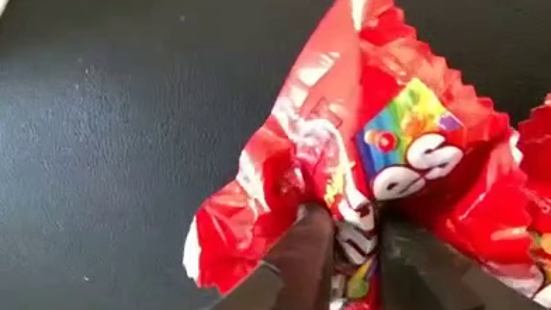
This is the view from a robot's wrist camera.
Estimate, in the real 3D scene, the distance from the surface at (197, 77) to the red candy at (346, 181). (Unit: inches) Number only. 1.8
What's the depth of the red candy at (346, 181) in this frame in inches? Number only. 3.5
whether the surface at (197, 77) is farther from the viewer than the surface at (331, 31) yes
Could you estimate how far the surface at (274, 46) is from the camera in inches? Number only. 4.1
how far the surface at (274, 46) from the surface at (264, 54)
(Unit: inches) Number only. 0.1
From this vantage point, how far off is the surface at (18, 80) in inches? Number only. 4.7
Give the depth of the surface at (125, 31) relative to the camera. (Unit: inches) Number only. 4.4
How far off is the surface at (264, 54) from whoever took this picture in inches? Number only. 4.2
